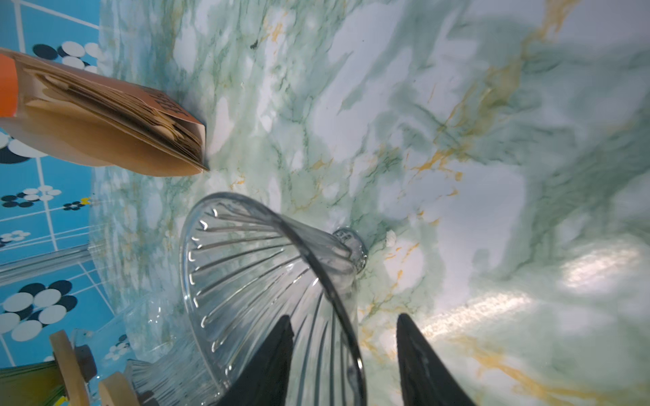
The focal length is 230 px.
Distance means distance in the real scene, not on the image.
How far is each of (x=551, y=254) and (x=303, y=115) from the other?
6.26 inches

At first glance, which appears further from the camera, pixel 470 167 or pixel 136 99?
pixel 136 99

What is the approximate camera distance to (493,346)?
12.3cm

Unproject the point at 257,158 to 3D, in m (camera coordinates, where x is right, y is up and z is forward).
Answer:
(-0.076, 0.032, 0.197)

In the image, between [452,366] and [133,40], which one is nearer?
[452,366]

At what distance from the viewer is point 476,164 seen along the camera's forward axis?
4.42 inches

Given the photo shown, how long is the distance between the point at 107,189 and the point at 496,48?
66.1cm

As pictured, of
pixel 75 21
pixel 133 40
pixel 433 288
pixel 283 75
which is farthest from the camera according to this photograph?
pixel 75 21

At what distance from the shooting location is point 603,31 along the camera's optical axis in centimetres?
8.4

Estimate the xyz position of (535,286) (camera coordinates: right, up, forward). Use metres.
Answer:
(0.091, -0.040, 0.108)

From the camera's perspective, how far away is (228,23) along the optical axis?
0.188m

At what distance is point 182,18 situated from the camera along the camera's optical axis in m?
0.220

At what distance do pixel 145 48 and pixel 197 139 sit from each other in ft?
0.484

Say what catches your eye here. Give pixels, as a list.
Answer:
- clear ribbed glass dripper (246, 281)

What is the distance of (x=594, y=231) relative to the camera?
3.71 inches

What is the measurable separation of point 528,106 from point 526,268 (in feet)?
0.230

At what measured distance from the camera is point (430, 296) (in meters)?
0.136

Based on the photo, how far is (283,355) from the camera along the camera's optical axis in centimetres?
7.8
